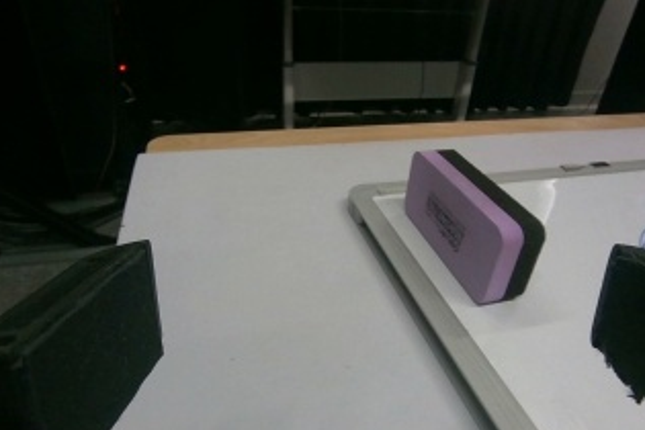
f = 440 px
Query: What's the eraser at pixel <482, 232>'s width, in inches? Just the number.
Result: 2.1
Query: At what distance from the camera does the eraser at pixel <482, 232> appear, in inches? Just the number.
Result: 9.4
